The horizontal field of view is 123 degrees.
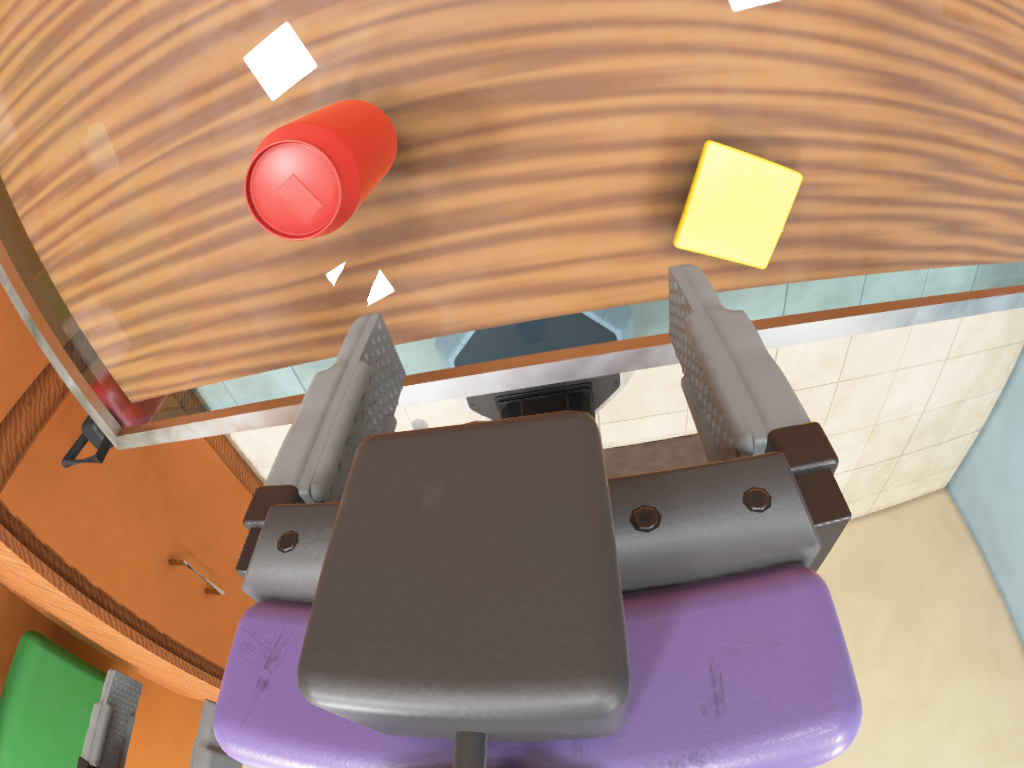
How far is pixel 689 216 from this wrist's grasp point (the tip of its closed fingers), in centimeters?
23.8

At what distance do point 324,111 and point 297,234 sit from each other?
7.5cm

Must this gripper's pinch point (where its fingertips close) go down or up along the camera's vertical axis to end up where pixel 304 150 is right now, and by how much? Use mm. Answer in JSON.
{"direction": "up", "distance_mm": 92}

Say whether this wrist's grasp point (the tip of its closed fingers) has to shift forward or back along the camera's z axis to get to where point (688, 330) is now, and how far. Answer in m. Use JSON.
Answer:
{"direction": "back", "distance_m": 0.039}

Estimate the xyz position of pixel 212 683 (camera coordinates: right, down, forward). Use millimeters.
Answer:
(-1053, 1053, 1203)

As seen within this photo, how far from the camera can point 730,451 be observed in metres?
0.102

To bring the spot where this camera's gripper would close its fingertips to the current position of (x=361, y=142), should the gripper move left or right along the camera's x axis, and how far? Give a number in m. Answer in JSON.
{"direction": "left", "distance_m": 0.086}

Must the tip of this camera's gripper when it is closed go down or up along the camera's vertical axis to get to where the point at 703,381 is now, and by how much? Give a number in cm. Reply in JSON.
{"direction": "down", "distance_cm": 2.0}

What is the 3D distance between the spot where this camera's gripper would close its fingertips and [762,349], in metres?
0.078

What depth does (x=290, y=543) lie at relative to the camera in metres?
0.075

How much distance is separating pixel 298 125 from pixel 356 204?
0.053 metres

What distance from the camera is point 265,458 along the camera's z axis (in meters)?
1.760

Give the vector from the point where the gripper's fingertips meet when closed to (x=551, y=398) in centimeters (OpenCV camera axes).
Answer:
(9.3, 5.6, 102.0)

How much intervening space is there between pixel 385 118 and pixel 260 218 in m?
0.114

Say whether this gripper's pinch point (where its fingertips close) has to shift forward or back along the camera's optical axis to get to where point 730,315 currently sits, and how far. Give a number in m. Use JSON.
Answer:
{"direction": "back", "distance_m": 0.042}

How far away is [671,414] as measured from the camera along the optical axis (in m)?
1.609

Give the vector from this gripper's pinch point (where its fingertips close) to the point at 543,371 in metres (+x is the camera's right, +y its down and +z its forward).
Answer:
(0.022, 0.010, 0.259)

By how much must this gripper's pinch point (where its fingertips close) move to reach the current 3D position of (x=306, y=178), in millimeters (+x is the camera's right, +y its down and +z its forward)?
(-106, -81, 47)

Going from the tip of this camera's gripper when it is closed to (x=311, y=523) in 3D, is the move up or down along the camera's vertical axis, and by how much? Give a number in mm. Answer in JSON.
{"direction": "down", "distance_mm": 46}

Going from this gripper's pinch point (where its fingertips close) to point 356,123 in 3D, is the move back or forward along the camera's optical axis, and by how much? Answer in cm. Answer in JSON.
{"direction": "forward", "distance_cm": 7.2}
